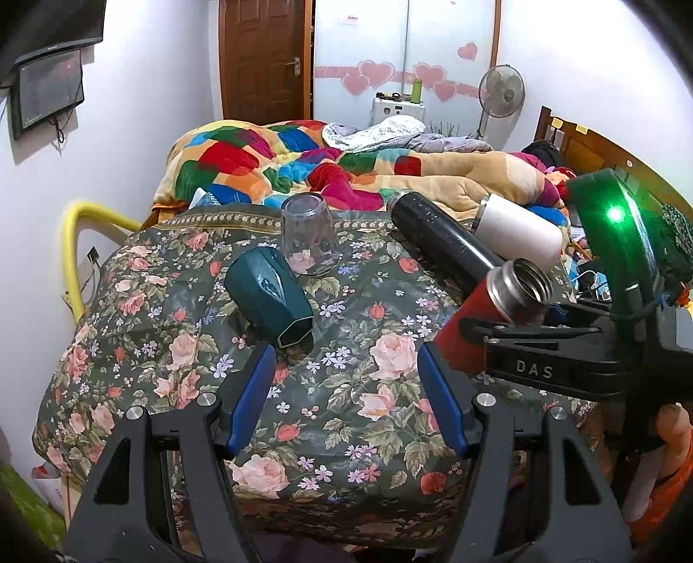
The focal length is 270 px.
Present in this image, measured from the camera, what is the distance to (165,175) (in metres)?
0.639

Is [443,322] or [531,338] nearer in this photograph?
[531,338]

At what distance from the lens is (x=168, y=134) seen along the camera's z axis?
4.496ft

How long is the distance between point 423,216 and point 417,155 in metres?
0.525

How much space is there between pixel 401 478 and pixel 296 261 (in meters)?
0.260

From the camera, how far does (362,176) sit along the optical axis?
718 millimetres

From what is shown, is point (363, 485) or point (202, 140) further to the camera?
point (202, 140)

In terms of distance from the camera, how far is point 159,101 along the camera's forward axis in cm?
114.4

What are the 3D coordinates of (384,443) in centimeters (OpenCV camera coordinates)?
(3.1, 13.8, 19.2)

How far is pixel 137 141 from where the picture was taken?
1046mm

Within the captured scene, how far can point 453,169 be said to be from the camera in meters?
0.691

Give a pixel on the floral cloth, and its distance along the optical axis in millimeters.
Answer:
[347,360], 248 millimeters

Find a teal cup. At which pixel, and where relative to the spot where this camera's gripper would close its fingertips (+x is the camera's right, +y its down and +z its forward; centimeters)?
(271,299), offset (-6.7, -1.7, 9.8)

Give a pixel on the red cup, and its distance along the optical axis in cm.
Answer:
(471, 306), 18.3 cm

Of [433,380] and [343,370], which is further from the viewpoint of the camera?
[343,370]

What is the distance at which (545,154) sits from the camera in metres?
1.007

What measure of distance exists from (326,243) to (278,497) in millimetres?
280

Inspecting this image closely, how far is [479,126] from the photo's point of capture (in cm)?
164.5

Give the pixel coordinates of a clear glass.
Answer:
(309, 241)

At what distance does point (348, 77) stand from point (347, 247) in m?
1.934

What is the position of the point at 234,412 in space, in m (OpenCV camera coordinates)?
(-0.033, 0.039, 0.066)
